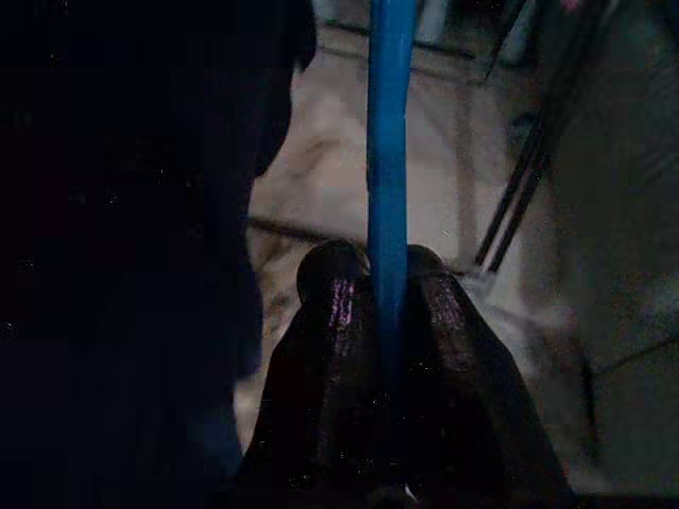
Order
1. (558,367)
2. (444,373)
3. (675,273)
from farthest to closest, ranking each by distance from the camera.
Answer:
1. (558,367)
2. (675,273)
3. (444,373)

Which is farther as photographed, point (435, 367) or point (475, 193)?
point (475, 193)

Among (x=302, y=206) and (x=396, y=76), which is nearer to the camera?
(x=396, y=76)

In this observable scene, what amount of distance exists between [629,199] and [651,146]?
6.7 centimetres

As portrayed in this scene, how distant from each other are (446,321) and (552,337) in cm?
81.7

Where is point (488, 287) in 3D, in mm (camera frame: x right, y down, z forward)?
(285, 74, 821)

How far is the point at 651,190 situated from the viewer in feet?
1.652

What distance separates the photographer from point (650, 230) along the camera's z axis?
1.610 feet

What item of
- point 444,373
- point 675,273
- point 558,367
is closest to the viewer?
point 444,373

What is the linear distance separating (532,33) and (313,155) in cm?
58.9

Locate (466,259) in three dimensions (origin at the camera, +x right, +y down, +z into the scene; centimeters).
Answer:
(24.6, 1.9, 83.5)

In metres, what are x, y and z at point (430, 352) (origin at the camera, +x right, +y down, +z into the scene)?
(0.014, 0.016, 0.067)

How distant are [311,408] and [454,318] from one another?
0.026 metres

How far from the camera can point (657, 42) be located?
0.545m

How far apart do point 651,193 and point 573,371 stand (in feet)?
1.229

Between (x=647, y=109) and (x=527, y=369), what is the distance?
0.442 metres

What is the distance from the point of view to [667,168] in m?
0.488

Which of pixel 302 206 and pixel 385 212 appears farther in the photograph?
pixel 302 206

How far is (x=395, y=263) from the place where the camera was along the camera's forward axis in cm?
7.4

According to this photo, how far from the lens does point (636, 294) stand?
50.3cm

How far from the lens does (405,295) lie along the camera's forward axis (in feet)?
0.244

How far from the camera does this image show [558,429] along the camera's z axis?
0.692 m

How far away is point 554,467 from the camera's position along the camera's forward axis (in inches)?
2.43
